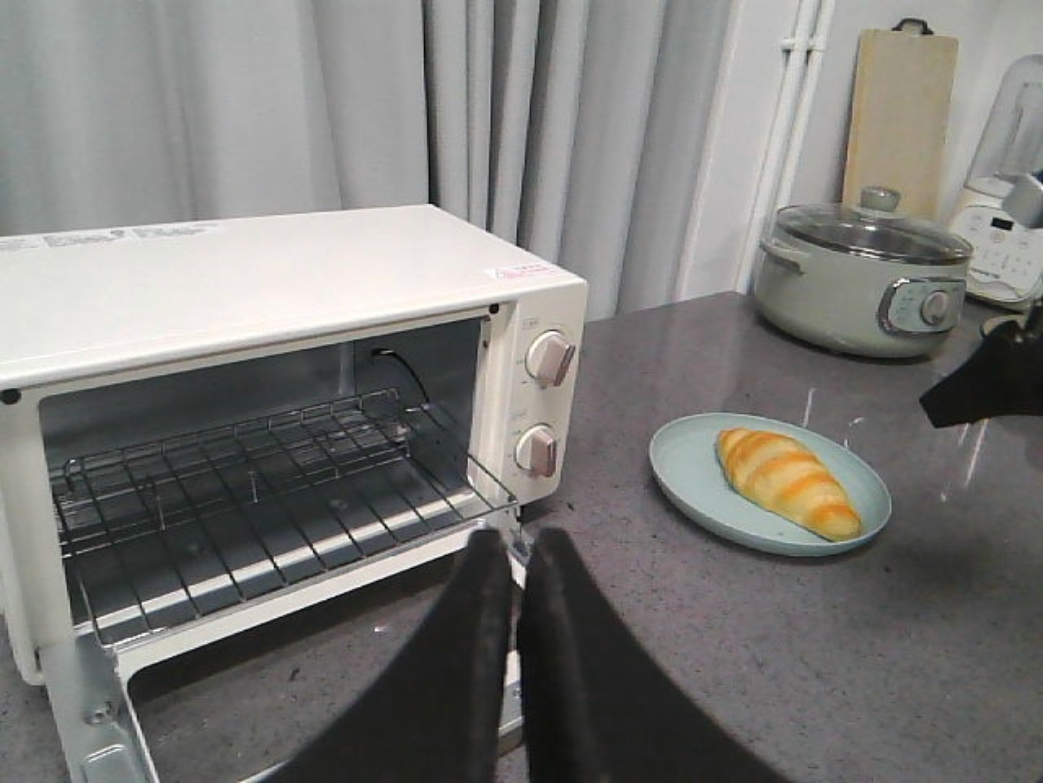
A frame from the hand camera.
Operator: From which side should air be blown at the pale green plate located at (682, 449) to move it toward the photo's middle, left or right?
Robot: Right
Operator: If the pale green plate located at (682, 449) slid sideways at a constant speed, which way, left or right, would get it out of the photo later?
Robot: Left
